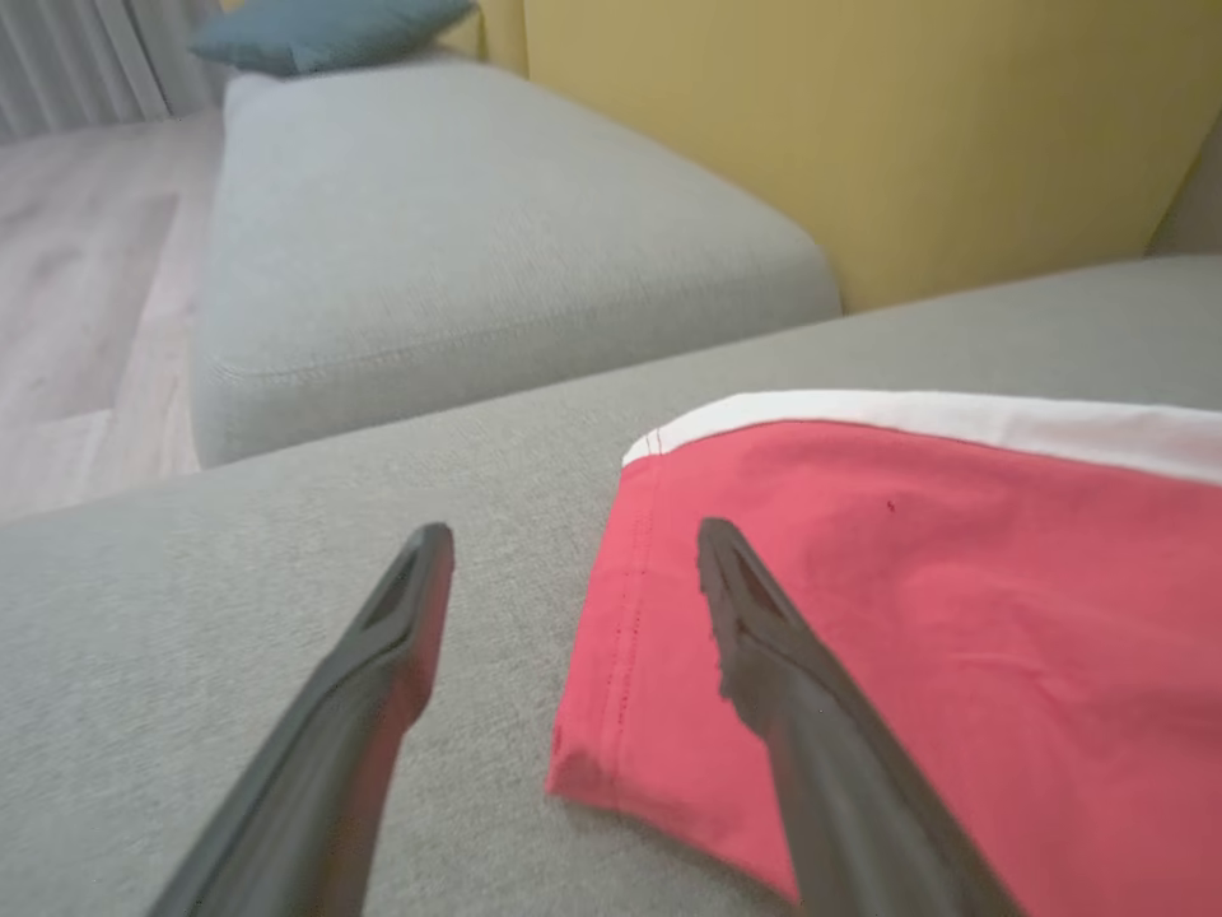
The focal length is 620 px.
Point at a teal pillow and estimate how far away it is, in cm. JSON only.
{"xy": [279, 36], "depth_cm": 120.6}
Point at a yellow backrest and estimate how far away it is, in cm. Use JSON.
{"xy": [969, 131], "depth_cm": 46.6}
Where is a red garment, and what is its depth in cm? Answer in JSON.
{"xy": [1099, 625], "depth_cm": 16.6}
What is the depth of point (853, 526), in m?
0.193
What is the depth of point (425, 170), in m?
0.640
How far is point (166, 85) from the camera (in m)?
2.747
